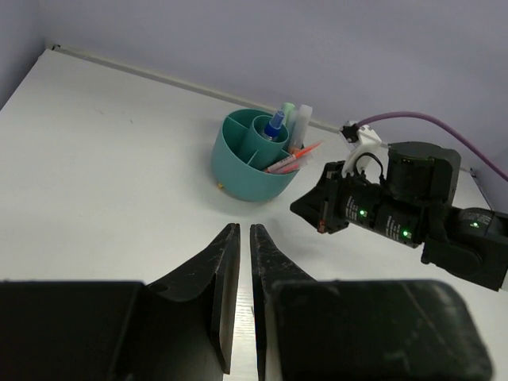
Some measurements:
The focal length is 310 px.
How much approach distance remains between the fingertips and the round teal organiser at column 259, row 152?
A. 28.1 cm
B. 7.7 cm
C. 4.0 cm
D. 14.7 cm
A.
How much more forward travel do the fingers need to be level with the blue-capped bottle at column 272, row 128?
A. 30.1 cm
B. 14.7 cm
A.
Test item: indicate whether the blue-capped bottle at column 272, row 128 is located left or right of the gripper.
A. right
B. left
A.
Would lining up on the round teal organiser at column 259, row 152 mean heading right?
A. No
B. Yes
B.
